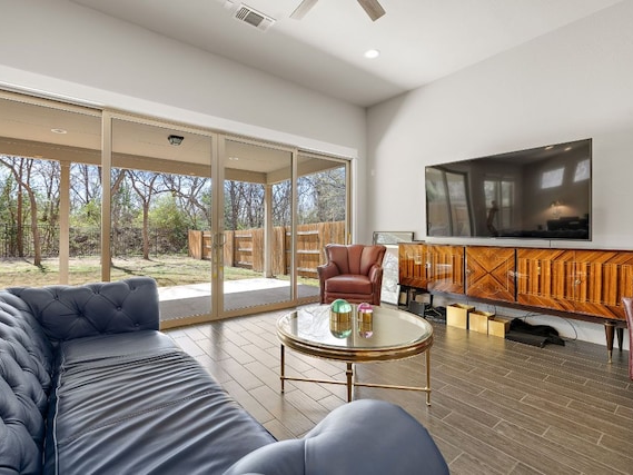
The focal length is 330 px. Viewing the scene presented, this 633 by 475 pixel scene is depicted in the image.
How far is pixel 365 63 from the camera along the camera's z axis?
13.5 ft

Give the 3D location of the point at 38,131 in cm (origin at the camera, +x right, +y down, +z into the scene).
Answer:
(-347, -132, 398)

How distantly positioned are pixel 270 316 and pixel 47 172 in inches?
139

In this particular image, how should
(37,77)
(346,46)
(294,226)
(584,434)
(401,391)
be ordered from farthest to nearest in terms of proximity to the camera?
(294,226)
(346,46)
(37,77)
(401,391)
(584,434)

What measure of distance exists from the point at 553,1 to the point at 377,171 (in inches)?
110

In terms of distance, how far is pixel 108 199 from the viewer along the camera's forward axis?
10.9 ft

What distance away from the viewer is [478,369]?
102 inches

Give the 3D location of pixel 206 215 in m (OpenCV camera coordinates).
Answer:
(-1.37, -0.27, 4.00)

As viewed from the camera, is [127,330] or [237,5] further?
[237,5]

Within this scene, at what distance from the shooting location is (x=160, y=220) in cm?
391

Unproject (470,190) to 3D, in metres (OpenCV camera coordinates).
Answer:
(1.81, -0.55, 3.89)

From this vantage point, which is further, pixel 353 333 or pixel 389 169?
pixel 389 169

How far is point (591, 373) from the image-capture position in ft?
8.45

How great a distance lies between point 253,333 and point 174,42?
329 centimetres

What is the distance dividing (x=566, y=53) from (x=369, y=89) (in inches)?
90.4

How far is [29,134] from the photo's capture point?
400 centimetres

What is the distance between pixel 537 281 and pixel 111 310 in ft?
12.0

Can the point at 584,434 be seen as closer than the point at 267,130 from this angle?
Yes

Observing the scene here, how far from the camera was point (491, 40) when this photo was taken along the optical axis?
365 cm

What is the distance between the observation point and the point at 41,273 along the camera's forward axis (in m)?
4.24

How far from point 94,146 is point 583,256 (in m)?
5.61

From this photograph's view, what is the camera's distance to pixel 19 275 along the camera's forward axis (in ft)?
13.6

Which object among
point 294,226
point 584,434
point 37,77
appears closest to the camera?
point 584,434
